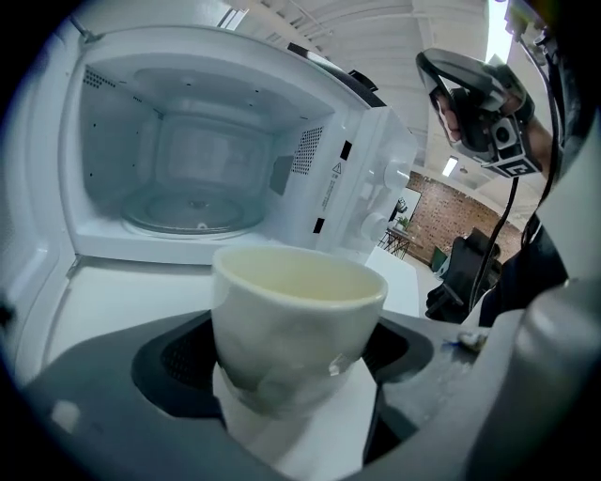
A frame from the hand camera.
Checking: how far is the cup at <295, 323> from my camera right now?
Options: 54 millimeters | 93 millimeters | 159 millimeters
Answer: 54 millimeters
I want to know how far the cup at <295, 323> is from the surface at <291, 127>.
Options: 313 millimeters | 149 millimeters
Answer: 313 millimeters
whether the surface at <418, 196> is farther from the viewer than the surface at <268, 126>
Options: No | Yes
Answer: Yes
